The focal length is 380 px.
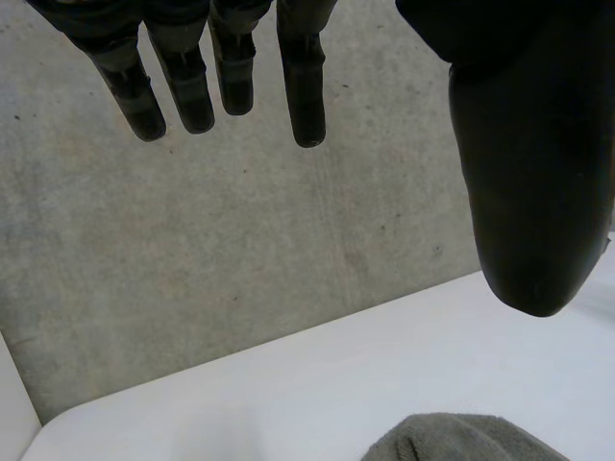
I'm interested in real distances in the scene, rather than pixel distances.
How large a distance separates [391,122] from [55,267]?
632 mm

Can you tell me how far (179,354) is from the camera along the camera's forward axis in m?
0.673

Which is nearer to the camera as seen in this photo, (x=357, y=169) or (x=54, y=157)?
(x=54, y=157)

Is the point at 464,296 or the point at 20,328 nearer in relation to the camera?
the point at 20,328

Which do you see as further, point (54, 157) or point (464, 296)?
point (464, 296)

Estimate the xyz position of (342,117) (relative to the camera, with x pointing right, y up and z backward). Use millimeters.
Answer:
(62, 211, -685)

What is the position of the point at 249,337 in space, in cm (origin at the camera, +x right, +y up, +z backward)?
(-11.0, -19.4, -70.2)

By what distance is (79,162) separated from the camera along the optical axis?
0.585 m

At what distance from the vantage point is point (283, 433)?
473mm

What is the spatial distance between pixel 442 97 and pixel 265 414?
645mm

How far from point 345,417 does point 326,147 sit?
0.443 meters

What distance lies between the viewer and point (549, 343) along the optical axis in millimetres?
551

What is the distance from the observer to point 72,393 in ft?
2.088

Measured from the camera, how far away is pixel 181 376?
2.153 feet

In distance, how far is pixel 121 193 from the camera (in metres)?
0.607

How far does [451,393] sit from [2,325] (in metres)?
0.683

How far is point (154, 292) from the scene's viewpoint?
2.117ft

